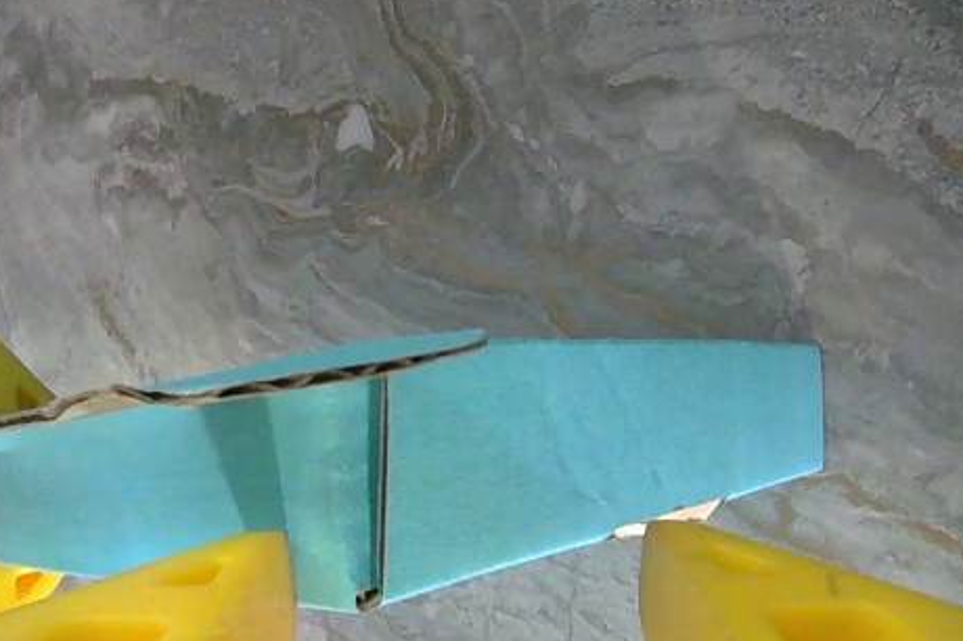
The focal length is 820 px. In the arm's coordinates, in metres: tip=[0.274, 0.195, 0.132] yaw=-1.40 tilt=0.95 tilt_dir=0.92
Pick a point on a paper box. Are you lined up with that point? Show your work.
Paper box: pixel (426, 463)
Spot straight below the gripper: (841, 491)
Gap right in the picture ≈ -0.016 m
Gap up in the picture ≈ 0.011 m
Picture right, in the arm's axes = (cos(yaw), sin(yaw)) = (cos(-1.40), sin(-1.40)) = (0.170, -0.985)
Picture up, in the arm's axes = (-sin(yaw), cos(yaw)) = (0.985, 0.170)
Move = gap right × picture right + gap up × picture up = -0.016 × (0.170, -0.985) + 0.011 × (0.985, 0.170) = (0.008, 0.018) m
Goal = tip + move = (0.274, 0.195) + (0.008, 0.018) = (0.282, 0.213) m
Distance to move = √(0.008² + 0.018²) = 0.01970 m
Lined up (within 0.02 m)? 0.01970 < 0.02, so yes
